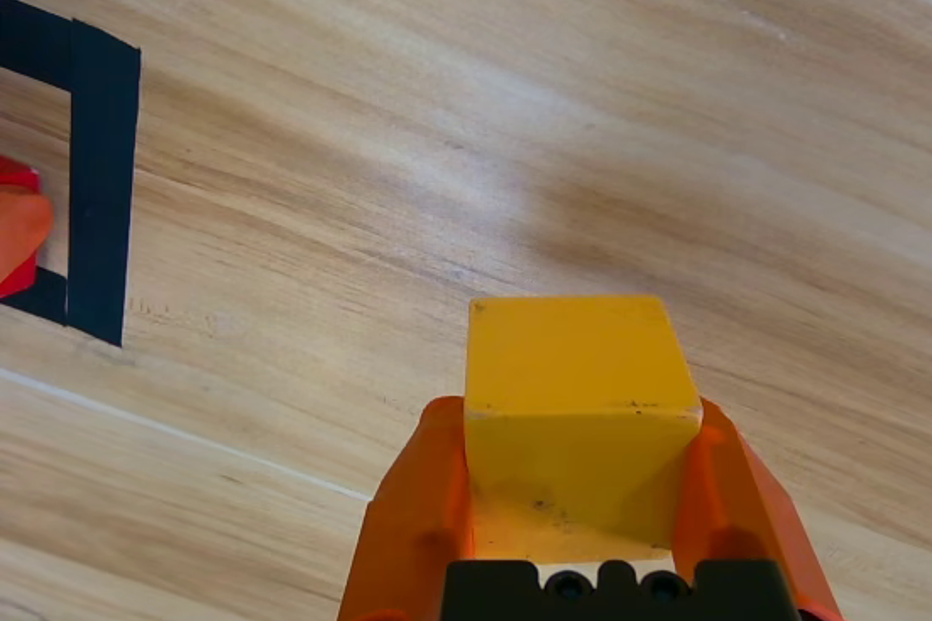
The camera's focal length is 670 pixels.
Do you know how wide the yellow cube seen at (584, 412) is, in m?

about 0.042 meters

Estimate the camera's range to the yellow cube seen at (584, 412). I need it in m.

about 0.117 meters

